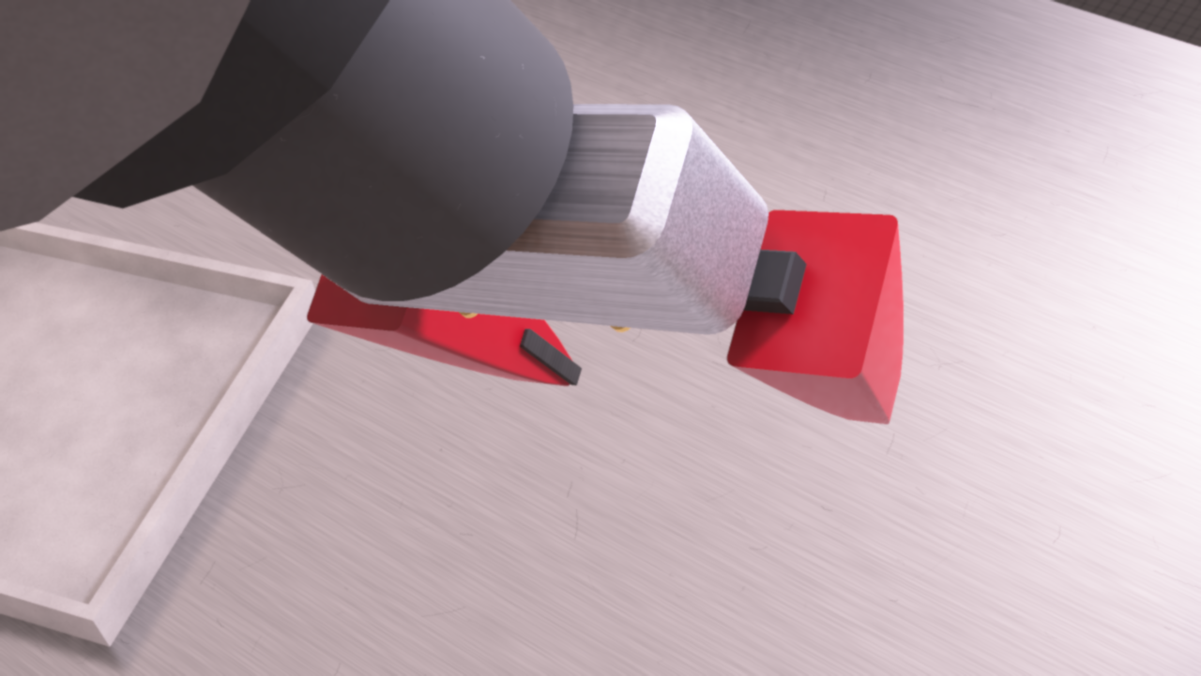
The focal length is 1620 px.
Estimate the distance between the camera and the spot at pixel x=359, y=304. (Unit: mm)
~327mm
between the spot at pixel x=453, y=253 and the spot at pixel x=46, y=281 which is further from camera
the spot at pixel x=46, y=281
Ranking the spot at pixel x=134, y=375 and the spot at pixel x=239, y=166 by distance from the camera, which comes out farther?
the spot at pixel x=134, y=375
Estimate depth: the spot at pixel x=69, y=256. (Unit: mm)
~835mm
Can you estimate how far the spot at pixel x=69, y=256 is from the spot at pixel x=359, y=304 in mm?
~556mm
